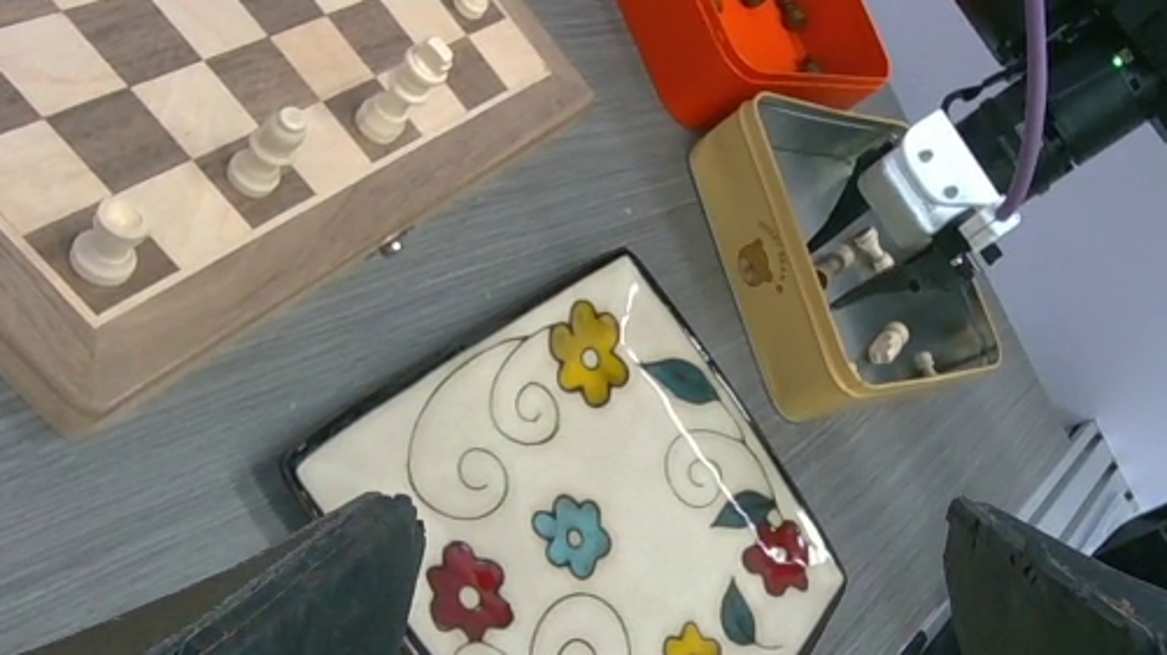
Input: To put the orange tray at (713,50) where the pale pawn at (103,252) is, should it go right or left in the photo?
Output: Left.
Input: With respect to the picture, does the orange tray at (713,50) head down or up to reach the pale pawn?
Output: Down.
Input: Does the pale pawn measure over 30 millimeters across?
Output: No.
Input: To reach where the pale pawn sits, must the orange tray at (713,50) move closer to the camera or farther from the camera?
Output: Closer.
